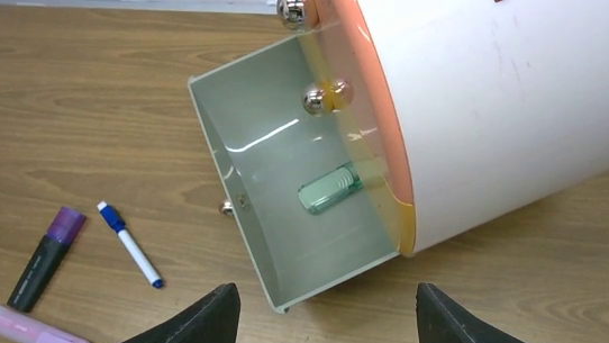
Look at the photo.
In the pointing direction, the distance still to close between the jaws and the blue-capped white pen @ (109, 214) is 215 mm.
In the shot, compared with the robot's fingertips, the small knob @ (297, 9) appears higher.
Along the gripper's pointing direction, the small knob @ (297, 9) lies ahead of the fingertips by 149 mm.
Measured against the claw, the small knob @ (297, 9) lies left.
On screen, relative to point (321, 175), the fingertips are lower.
